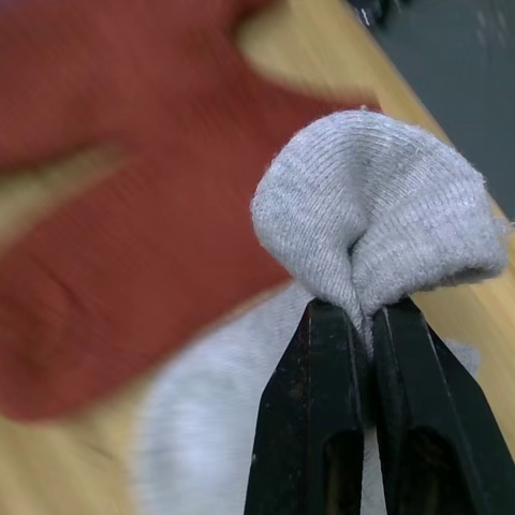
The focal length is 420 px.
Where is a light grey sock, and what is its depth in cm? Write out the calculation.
Position in the image: (374, 211)
Endpoints: (296, 134), (446, 284)
Apparent size = sqrt((446 - 296)^2 + (284 - 134)^2) = 212 px
Actual size: about 4.3 cm
Depth = focal length * actual size / apparent size = 420 * 4.3 / 212 = 8.5 cm
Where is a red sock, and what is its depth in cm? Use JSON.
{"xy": [152, 254], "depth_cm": 15.9}
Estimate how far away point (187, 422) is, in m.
0.149
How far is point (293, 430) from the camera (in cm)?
6.0
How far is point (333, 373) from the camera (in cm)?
6.6
